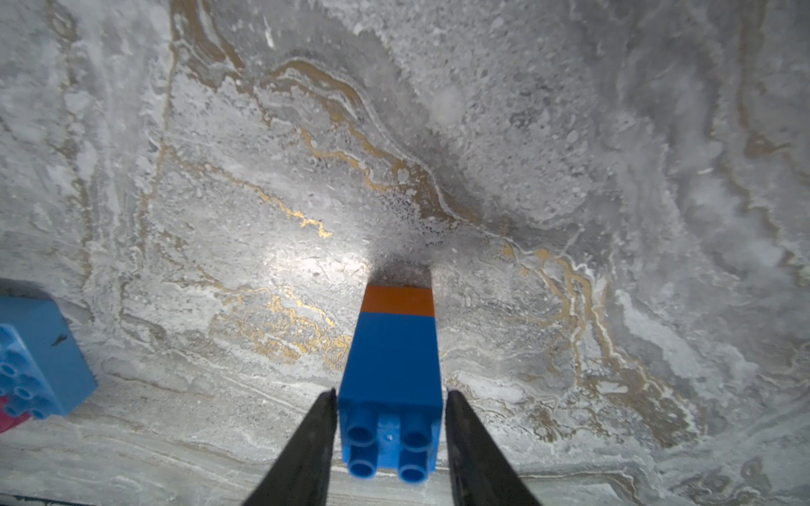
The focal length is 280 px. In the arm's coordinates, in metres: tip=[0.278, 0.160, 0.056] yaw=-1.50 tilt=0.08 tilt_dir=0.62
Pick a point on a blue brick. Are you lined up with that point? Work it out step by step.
Blue brick: pixel (390, 372)
Where the gripper would land: (394, 409)
Offset right in the picture ≈ -0.002 m
Offset up in the picture ≈ 0.013 m
Picture right, in the arm's axes = (cos(yaw), sin(yaw)) = (cos(-1.50), sin(-1.50)) = (0.071, -0.997)
Picture up, in the arm's axes = (-sin(yaw), cos(yaw)) = (0.997, 0.071)
Move = offset right × picture right + offset up × picture up = -0.002 × (0.071, -0.997) + 0.013 × (0.997, 0.071) = (0.013, 0.003) m
Target = tip + move = (0.278, 0.160) + (0.013, 0.003) = (0.291, 0.163) m
Length of the move = √(0.013² + 0.003²) = 0.013 m
Lined up (within 0.02 m)? 0.013 < 0.02, so yes
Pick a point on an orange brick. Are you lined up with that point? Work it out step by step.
Orange brick: pixel (397, 299)
Where the gripper would land: (394, 409)
Offset right in the picture ≈ -0.001 m
Offset up in the picture ≈ 0.015 m
Picture right, in the arm's axes = (cos(yaw), sin(yaw)) = (cos(-1.50), sin(-1.50)) = (0.071, -0.997)
Picture up, in the arm's axes = (-sin(yaw), cos(yaw)) = (0.997, 0.071)
Move = offset right × picture right + offset up × picture up = -0.001 × (0.071, -0.997) + 0.015 × (0.997, 0.071) = (0.015, 0.002) m
Target = tip + move = (0.278, 0.160) + (0.015, 0.002) = (0.293, 0.162) m
Length of the move = √(0.015² + 0.002²) = 0.015 m
Lined up (within 0.02 m)? 0.015 < 0.02, so yes
